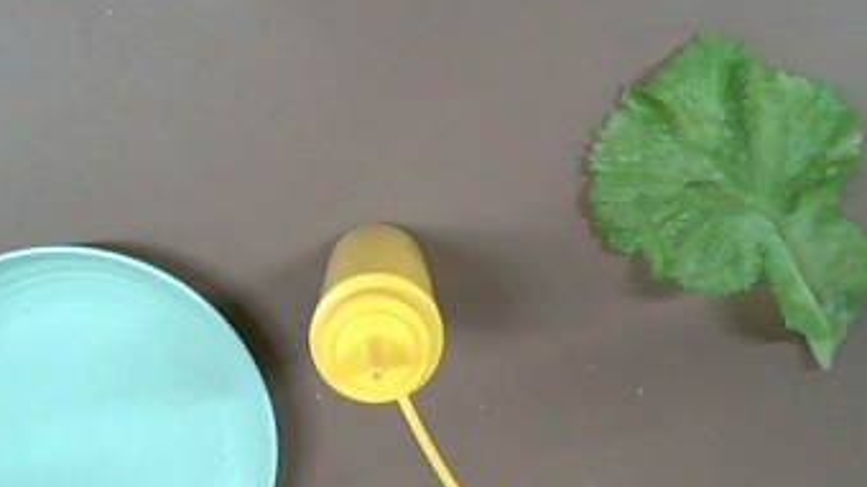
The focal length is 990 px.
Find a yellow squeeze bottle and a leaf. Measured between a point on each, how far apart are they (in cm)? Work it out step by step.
Yellow squeeze bottle: at (378, 325), depth ≈ 33.7 cm
Leaf: at (722, 159), depth ≈ 46.3 cm
Gap across the image ≈ 17.3 cm
Depth gap = 46.3 - 33.7 = 12.6 cm
Distance = √(gap across the image² + depth gap²) = √(17.3² + 12.6²) = 21.4 cm
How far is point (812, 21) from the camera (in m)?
0.46
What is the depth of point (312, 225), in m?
0.48
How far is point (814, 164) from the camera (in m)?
0.46
